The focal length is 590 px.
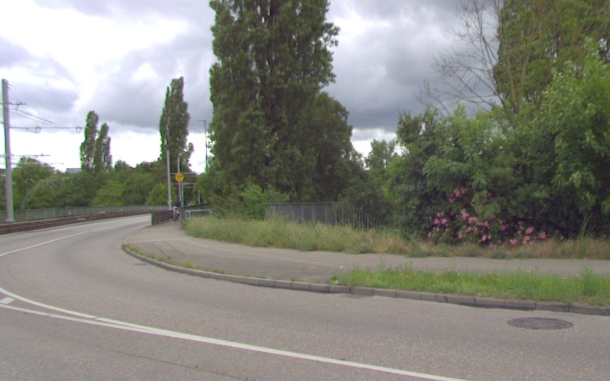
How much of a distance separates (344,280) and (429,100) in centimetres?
898

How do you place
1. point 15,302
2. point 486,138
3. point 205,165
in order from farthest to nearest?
point 205,165, point 486,138, point 15,302

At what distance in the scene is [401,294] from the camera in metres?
10.1

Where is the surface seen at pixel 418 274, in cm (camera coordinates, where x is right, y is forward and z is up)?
(231, 1164, -164)

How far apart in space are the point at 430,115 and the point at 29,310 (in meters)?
12.0

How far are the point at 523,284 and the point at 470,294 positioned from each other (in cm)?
87

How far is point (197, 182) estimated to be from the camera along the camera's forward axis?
155 feet

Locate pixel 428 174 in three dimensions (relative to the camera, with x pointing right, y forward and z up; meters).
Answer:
(3.59, 16.66, 0.47)

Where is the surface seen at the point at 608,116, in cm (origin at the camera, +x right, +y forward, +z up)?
(759, 1394, 182)

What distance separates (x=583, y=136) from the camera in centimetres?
1428

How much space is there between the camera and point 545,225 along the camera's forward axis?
15.5 meters

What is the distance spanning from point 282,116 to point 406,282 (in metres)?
23.2

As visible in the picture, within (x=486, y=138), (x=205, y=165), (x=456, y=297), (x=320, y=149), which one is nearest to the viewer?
(x=456, y=297)

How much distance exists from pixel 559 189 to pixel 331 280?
7.31 metres

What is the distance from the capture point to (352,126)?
42983 mm

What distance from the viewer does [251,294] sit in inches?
433

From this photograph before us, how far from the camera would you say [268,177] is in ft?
108

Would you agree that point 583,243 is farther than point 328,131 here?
No

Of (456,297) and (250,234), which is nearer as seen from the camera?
(456,297)

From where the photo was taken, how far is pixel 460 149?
16.4 metres

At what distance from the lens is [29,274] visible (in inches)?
607

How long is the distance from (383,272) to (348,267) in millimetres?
1592

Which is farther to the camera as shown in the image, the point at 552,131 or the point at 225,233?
the point at 225,233
